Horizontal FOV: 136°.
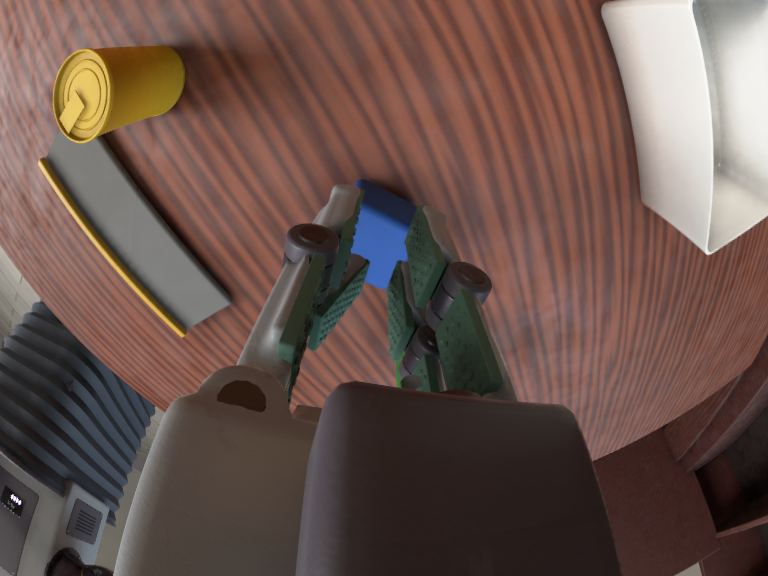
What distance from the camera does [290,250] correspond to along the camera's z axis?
0.287 ft

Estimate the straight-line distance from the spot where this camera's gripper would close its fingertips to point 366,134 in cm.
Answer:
11.4

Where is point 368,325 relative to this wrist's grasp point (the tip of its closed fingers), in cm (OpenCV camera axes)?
(-1.1, 4.5, 16.8)

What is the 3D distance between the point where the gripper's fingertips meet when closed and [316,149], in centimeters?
11.8

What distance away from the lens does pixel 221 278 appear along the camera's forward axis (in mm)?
268

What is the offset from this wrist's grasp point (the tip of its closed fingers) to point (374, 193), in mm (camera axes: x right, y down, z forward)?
(-2, -52, 67)

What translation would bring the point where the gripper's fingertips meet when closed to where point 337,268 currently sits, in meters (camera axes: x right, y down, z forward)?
(-0.011, 0.003, -0.033)

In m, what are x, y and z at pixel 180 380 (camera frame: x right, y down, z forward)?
(-0.276, 0.126, 0.367)

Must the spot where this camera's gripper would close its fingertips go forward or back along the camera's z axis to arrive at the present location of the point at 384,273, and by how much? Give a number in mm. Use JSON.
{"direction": "forward", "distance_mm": 72}

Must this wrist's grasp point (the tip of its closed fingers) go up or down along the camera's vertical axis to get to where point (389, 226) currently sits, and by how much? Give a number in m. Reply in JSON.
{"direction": "up", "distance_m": 0.027}

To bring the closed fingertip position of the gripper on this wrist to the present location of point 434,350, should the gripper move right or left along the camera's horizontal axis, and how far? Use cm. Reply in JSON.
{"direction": "right", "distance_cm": 2.2}

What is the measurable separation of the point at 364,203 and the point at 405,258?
0.144ft

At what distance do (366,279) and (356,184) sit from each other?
0.064 m

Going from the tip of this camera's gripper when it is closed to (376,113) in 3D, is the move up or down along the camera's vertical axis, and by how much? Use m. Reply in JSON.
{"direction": "up", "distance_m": 0.105}

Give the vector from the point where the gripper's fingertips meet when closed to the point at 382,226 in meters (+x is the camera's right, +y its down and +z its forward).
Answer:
(0.003, -0.027, 0.052)

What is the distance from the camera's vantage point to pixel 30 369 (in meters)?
0.325

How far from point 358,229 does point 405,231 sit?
0.028 meters

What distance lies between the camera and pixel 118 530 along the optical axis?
92.08 inches

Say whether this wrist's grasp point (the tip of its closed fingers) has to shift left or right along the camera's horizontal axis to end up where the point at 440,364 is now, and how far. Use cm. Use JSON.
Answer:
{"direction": "right", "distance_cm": 2.3}

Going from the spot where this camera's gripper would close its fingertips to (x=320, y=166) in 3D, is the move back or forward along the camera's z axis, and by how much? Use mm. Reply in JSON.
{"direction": "forward", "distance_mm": 77}
